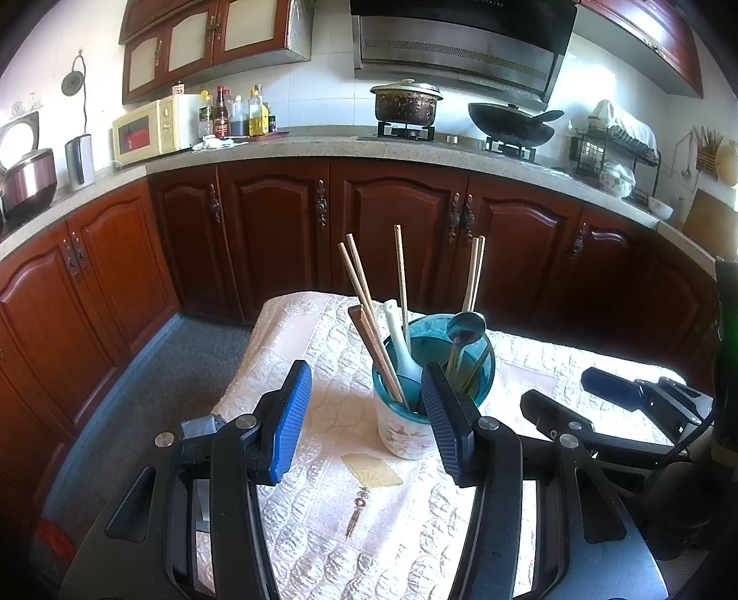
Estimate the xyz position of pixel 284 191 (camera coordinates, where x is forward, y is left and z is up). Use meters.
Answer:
(0.812, 0.251, 0.345)

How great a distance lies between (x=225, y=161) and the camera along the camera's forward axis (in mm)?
758

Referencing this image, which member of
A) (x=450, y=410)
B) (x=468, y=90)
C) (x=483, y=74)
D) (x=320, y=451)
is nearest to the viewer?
(x=450, y=410)

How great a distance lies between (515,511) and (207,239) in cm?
114.1

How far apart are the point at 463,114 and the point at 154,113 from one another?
1409 mm

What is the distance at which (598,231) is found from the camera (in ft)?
2.243

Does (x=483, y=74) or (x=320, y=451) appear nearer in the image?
(x=320, y=451)

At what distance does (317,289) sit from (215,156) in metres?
0.597

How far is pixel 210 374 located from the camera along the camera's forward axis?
100.9cm

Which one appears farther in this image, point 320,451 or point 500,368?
point 500,368

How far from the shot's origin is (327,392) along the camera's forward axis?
36.6 cm

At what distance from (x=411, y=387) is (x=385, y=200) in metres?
0.633

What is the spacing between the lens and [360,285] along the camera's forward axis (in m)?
0.251

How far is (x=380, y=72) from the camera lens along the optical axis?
94.7 cm

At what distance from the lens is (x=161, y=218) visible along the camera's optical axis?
0.918 meters

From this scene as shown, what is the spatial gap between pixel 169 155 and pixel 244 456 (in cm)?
142.2

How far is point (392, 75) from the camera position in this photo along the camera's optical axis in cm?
95.4

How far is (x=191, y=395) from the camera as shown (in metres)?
0.912

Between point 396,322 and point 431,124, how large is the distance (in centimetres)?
87.0

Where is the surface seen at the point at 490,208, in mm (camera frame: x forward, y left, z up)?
(740, -365, 272)

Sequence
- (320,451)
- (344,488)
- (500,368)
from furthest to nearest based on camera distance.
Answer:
(500,368)
(320,451)
(344,488)

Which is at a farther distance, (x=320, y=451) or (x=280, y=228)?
(x=280, y=228)

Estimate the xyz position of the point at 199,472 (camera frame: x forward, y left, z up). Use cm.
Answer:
(6.6, 5.1, -5.3)
